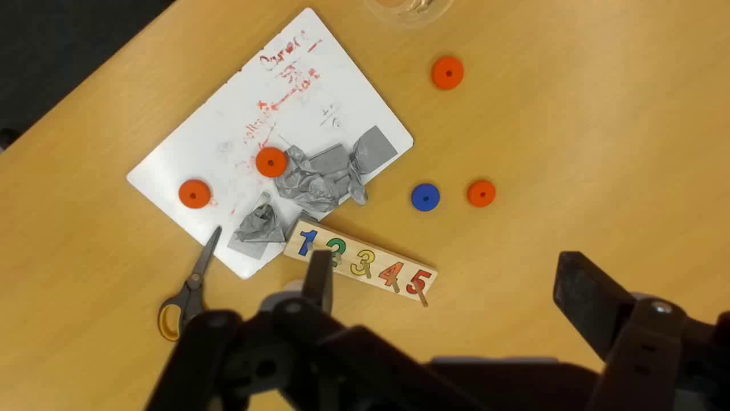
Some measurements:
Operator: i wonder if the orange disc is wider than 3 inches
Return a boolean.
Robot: false
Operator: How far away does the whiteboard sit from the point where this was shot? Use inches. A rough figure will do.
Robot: 20
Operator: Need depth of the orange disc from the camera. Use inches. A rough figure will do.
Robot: 21
